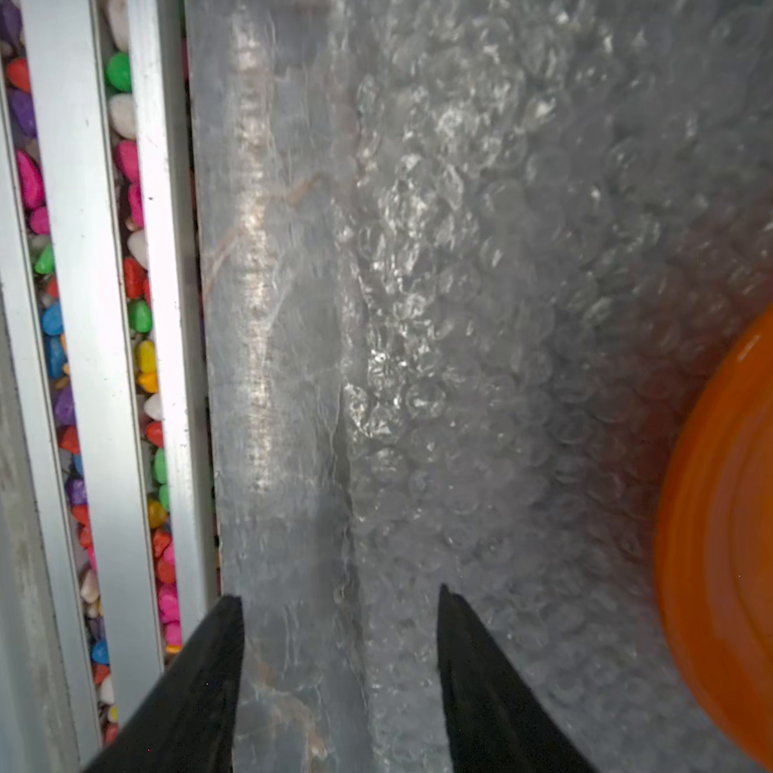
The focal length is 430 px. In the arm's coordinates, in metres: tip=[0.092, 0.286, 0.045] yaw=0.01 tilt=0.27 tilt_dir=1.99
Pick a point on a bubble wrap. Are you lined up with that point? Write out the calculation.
Bubble wrap: at (448, 300)
Spot straight below the gripper: (344, 533)
Error right in the image ~ 0.026 m
Error up in the image ~ 0.065 m
Image right, in the arm's axes = (cos(yaw), sin(yaw)) = (cos(0.01), sin(0.01)) = (1.000, 0.010)
Image up, in the arm's axes = (-sin(yaw), cos(yaw)) = (-0.010, 1.000)
Move = error right * image right + error up * image up = 0.026 * (1.000, 0.010) + 0.065 * (-0.010, 1.000) = (0.025, 0.065) m
New position = tip + move = (0.092, 0.286) + (0.025, 0.065) = (0.117, 0.351) m
Distance to move = sqrt(0.025**2 + 0.065**2) = 0.070 m
Lined up (within 0.02 m)? 0.070 >= 0.02, so no
